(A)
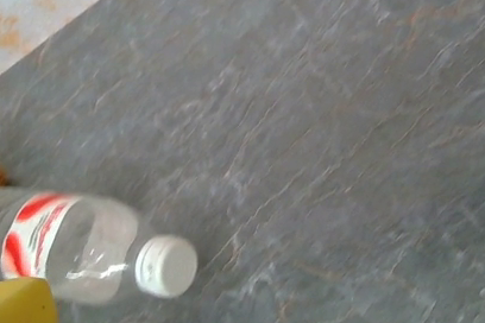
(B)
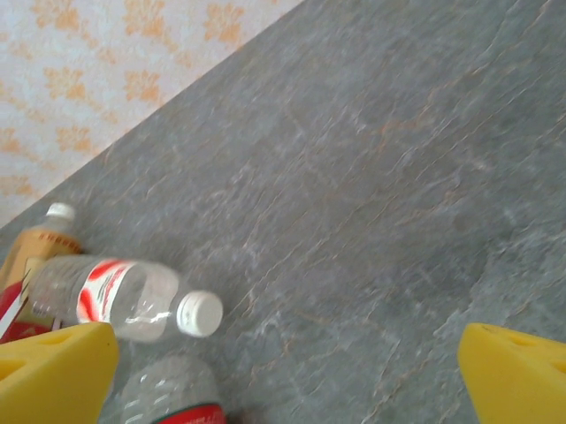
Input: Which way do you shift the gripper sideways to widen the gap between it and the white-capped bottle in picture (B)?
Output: right
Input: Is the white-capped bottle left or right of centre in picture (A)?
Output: left
